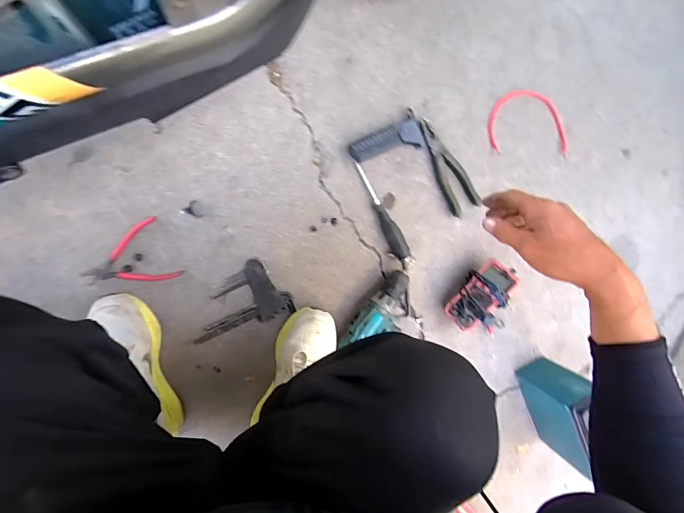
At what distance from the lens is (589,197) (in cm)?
73.0

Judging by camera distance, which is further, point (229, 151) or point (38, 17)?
point (229, 151)

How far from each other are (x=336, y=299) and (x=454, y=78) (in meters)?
0.47

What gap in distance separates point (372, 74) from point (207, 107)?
0.29 metres

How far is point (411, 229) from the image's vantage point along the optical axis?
68.7 cm

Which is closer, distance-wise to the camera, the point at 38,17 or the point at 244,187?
the point at 38,17

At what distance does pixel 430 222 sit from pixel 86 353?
561mm

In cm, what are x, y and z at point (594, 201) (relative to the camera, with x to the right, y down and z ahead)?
(51.5, -11.2, 73.7)

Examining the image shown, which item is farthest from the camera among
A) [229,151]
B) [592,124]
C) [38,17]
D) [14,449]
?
[592,124]

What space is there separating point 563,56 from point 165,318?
2.852ft

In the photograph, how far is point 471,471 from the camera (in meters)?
0.28

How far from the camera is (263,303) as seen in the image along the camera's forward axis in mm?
635

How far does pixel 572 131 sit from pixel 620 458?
0.59 metres

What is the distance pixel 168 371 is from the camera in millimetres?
633

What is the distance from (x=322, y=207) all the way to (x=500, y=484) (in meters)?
0.72

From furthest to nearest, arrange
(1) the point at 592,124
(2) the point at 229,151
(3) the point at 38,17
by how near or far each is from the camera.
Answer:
(1) the point at 592,124 > (2) the point at 229,151 > (3) the point at 38,17

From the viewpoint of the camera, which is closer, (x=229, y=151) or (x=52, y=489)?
(x=52, y=489)

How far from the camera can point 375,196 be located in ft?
2.14

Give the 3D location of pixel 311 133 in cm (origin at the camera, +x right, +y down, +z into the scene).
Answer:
(-5.4, -21.7, 63.7)

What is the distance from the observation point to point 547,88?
2.255ft

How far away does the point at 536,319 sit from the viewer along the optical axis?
2.454 feet

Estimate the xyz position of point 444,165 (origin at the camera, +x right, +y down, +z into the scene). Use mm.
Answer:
(186, -165, 656)

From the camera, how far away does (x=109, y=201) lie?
1.941 ft
